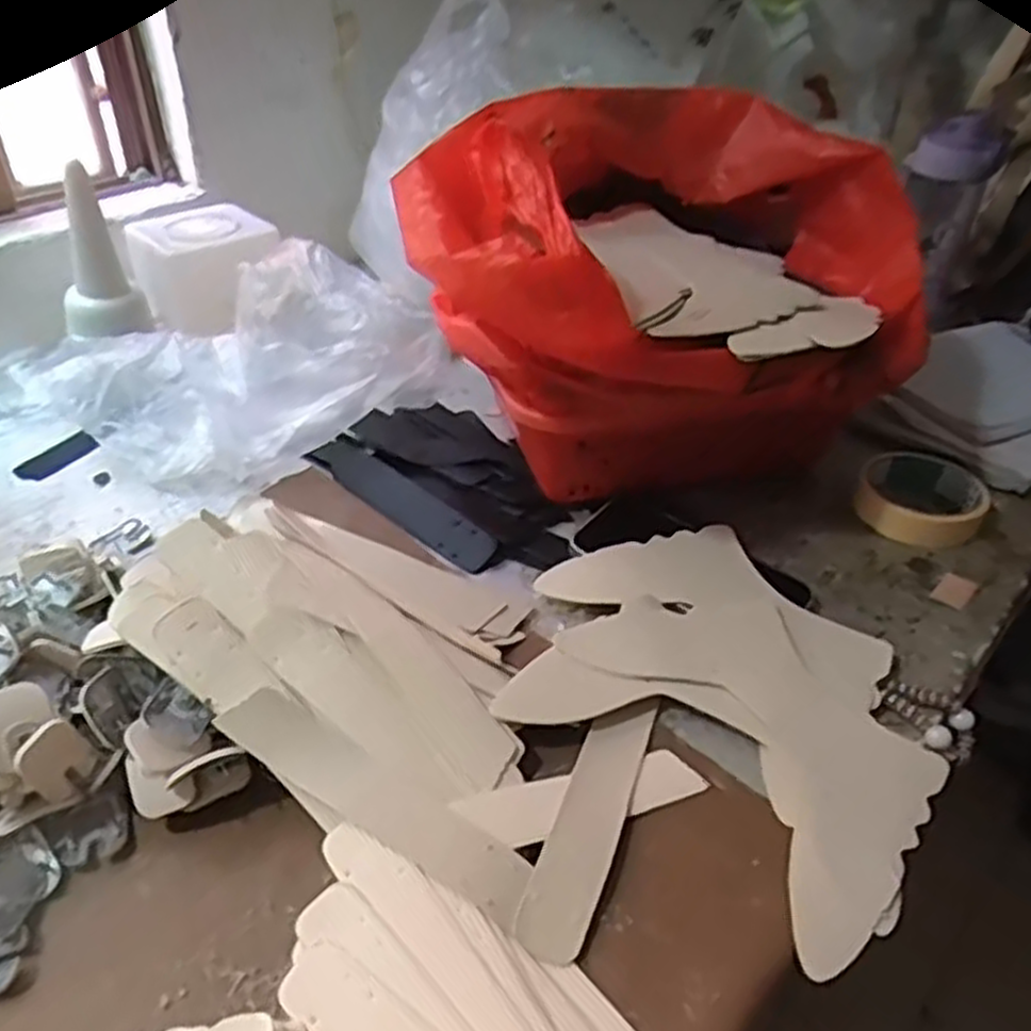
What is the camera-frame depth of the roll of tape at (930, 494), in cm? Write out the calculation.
Edge pixels: (853, 500), (991, 500)
Physical size parallel to the image plane ≈ 10.5 cm
Size in the image = 991 - 853 = 138 px
Focal length ≈ 850 px
Distance = focal length * physical size / size in the image = 850 * 10.5 / 138 = 64.7 cm
